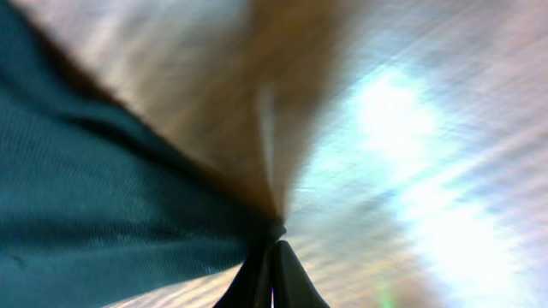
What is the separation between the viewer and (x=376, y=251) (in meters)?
0.113

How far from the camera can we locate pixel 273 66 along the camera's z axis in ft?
0.211

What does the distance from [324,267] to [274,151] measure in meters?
0.069

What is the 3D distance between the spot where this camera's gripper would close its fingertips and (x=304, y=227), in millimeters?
17

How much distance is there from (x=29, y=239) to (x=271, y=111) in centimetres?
10.9

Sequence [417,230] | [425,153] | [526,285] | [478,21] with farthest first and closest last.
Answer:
[526,285], [417,230], [425,153], [478,21]

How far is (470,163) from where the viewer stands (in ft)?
0.273

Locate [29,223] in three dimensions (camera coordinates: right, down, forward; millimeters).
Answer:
(-89, 26, 101)

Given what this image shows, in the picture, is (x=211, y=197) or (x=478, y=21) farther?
(x=211, y=197)

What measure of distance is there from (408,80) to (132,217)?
0.099 m

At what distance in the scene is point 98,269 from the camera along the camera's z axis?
122mm

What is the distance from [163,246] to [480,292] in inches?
5.99

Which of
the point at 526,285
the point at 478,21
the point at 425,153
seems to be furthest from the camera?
the point at 526,285

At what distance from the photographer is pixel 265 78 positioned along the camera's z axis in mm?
66

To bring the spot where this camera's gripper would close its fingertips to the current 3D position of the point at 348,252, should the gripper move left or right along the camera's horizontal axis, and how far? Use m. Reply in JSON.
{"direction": "right", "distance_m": 0.032}

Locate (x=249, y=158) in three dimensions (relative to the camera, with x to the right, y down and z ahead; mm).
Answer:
(-6, 2, 83)

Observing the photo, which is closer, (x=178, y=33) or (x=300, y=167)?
(x=178, y=33)

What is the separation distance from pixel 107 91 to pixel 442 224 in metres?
0.117

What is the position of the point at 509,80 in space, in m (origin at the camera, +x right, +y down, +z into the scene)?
(0.057, -0.017, 0.066)

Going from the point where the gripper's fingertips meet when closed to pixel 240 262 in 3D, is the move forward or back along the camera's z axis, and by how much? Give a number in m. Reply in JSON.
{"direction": "forward", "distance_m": 0.023}

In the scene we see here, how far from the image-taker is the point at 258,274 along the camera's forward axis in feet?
0.221

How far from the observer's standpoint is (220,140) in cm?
7.8

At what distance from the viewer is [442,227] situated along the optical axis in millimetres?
103

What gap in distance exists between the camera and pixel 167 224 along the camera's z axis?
4.03 inches

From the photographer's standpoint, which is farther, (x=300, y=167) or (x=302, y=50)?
(x=300, y=167)

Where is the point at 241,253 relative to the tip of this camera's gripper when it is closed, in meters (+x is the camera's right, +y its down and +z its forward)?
(-0.012, 0.007, 0.019)

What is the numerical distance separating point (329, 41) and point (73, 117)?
2.74 inches
